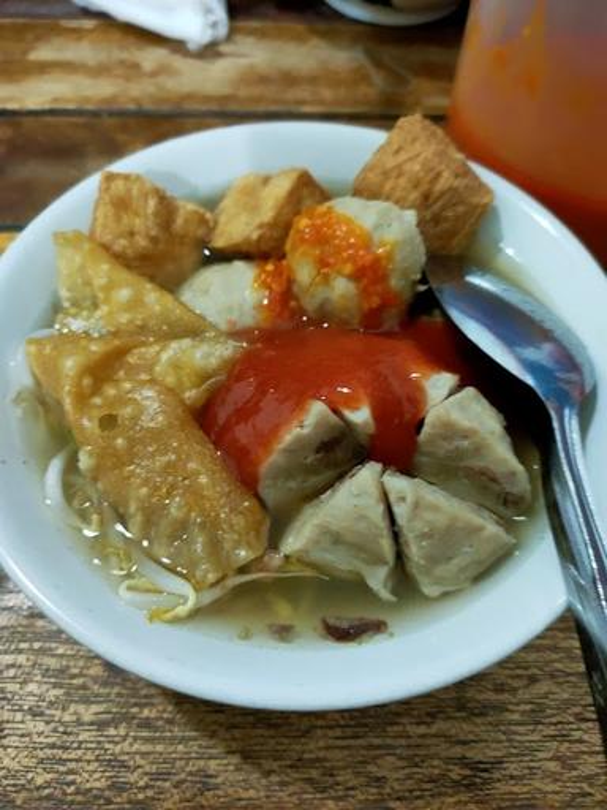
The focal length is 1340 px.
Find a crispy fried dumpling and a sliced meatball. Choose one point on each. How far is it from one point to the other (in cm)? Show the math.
Crispy fried dumpling: pixel (130, 363), depth ~ 38.3 cm
Sliced meatball: pixel (348, 532), depth ~ 36.2 cm
Difference across the image ~ 7.7 cm
Depth difference = 38.3 - 36.2 = 2.1 cm
Total distance = sqrt(difference across the image**2 + depth difference**2) = sqrt(7.7**2 + 2.1**2) = 8.0 cm
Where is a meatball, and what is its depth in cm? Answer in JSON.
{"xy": [356, 261], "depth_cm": 39.7}
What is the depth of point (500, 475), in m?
0.375
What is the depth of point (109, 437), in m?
0.369
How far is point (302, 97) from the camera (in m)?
0.527
